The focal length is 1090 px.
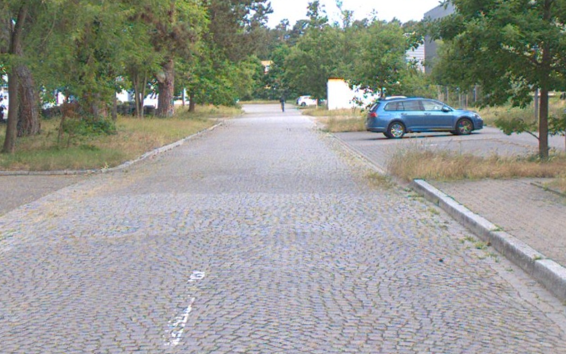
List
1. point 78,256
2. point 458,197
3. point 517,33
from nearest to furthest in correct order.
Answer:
point 78,256, point 458,197, point 517,33

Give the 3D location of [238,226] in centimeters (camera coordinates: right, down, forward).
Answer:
(-54, 57, 1324)

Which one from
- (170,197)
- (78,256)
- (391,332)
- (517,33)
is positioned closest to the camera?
(391,332)

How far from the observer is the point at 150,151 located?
32.0 metres

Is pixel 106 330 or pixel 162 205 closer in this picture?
pixel 106 330

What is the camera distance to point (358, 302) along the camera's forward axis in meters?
8.51

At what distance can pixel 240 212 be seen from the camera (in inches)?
585

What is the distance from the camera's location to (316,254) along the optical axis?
10850mm

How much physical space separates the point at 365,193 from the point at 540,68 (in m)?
4.84

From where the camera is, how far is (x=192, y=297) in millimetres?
8528

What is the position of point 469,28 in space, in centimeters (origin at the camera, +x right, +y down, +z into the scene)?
(368, -280, 2138)

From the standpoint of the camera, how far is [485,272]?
10.2 metres

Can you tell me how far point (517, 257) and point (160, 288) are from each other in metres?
3.89

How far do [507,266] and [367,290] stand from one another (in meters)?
2.04

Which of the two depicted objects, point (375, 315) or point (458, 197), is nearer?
point (375, 315)

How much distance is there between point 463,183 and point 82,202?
6.20 metres

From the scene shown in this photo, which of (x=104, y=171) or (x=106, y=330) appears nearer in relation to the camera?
(x=106, y=330)

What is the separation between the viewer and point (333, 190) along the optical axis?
720 inches

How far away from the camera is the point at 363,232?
508 inches

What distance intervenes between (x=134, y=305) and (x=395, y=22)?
149 feet

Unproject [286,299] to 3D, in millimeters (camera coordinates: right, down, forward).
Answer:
(27, 889, 8451)

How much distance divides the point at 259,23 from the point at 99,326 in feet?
193

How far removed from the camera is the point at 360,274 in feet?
32.5
